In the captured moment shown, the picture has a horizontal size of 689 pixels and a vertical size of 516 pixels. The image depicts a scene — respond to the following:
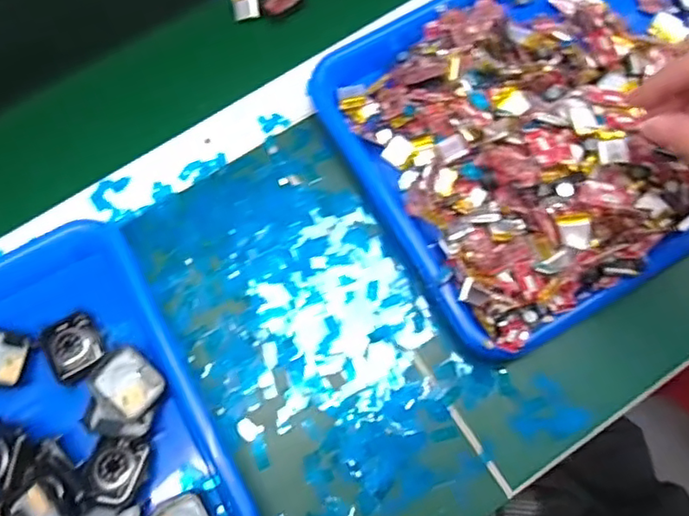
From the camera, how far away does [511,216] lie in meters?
0.373

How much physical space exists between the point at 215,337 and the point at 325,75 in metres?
0.200

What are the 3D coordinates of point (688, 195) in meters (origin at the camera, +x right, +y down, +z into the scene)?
(0.231, -0.043, 0.388)

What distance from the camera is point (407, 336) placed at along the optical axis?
1.296 ft

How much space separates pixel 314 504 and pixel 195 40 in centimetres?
40.6

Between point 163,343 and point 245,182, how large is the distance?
132 mm

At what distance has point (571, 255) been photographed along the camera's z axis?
36.9cm

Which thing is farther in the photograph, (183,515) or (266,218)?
(266,218)

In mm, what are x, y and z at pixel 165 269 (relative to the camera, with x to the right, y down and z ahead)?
(-127, 8, 406)

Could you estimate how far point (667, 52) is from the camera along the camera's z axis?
39.4cm

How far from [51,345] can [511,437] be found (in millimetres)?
308

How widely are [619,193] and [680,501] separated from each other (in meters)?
0.315

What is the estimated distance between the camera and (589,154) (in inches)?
14.94

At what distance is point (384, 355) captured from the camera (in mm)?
392

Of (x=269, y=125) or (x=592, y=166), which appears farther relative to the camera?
(x=269, y=125)

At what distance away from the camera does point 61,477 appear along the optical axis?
0.347 m

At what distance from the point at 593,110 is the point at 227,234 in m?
0.270

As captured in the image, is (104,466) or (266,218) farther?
(266,218)

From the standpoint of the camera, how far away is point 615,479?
51.2 cm

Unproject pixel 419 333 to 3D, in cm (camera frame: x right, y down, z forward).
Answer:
(5.1, 5.1, 39.5)

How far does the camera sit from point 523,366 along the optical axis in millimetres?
392
